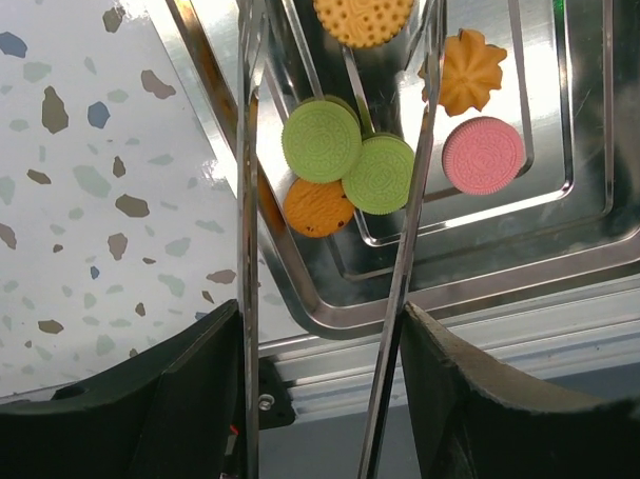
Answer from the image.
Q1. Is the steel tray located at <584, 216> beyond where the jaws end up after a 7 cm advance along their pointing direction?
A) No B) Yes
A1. B

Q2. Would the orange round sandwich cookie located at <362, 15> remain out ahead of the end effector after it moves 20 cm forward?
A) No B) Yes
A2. A

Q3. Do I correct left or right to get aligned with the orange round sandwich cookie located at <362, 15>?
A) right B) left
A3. A

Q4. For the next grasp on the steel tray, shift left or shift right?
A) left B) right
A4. B

